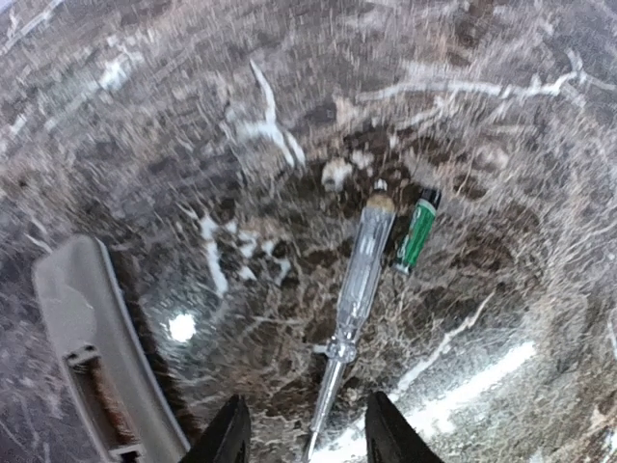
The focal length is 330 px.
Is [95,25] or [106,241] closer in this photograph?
[106,241]

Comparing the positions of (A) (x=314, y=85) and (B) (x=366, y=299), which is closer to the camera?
(B) (x=366, y=299)

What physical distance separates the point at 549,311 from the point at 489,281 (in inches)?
1.78

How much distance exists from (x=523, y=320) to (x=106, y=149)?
0.25m

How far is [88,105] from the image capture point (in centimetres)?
17.3

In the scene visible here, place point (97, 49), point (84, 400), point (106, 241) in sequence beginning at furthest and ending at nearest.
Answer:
1. point (97, 49)
2. point (106, 241)
3. point (84, 400)

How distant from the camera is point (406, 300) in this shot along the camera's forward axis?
0.14 m

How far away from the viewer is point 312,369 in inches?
5.56

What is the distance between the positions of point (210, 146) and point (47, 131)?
12.8 cm

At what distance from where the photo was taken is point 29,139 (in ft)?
0.56

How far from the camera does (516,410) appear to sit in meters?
0.13

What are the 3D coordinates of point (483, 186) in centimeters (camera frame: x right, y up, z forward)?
(9.6, 2.4, 15.4)

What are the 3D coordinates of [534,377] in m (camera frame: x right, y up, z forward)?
(0.125, -0.077, 0.134)

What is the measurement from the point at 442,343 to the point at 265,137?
0.13 metres

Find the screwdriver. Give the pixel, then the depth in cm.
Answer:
(360, 279), 14.8 cm

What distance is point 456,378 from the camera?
0.14m

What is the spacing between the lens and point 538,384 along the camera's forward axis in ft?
0.44

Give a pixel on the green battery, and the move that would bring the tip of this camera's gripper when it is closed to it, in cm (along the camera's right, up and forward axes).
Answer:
(416, 231), offset (5.0, 5.5, 5.0)

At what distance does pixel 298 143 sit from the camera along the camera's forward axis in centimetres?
16.1
